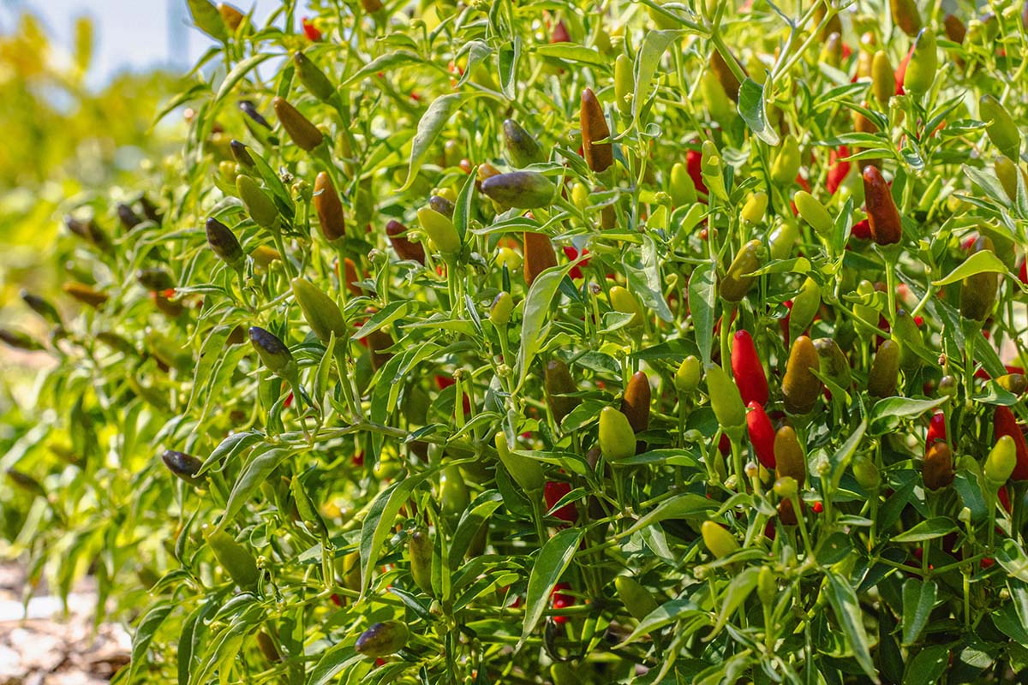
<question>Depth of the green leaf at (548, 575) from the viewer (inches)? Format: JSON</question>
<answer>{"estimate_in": 21.3}</answer>
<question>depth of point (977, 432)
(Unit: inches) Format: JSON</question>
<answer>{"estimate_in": 24.2}</answer>
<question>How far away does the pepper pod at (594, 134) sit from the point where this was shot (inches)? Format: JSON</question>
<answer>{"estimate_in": 22.3}</answer>
